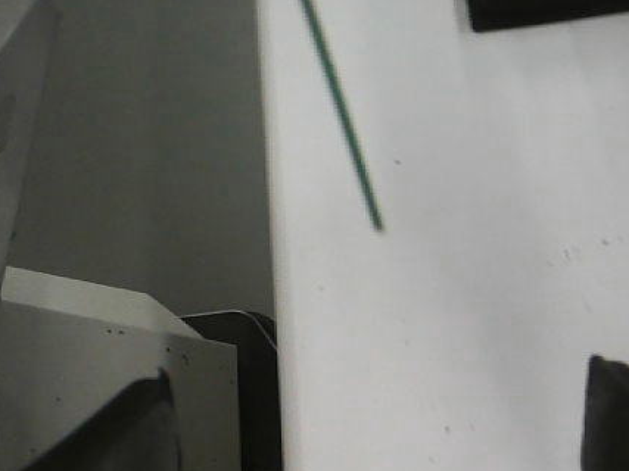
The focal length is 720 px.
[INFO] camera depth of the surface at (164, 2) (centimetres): 138.8
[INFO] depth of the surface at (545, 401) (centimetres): 27.8
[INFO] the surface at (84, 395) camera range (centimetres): 63.3
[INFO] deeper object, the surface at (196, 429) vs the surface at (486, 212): surface at (196, 429)
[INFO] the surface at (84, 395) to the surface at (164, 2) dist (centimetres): 95.2
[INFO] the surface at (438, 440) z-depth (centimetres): 27.8
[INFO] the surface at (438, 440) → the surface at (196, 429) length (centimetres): 55.5
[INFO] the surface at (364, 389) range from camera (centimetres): 29.0
